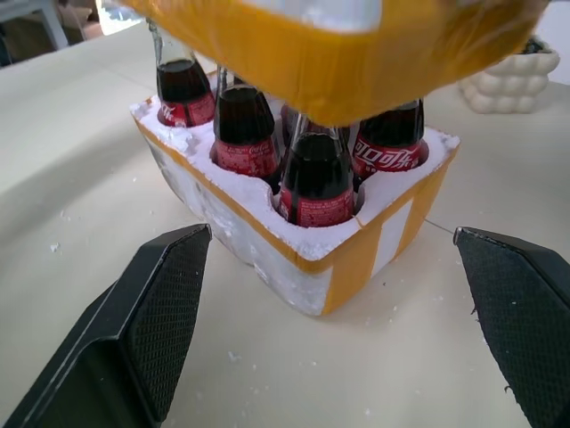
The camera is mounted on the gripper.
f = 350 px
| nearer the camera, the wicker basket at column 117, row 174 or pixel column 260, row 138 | Not visible. |
| cola bottles position in the image | column 317, row 183 |
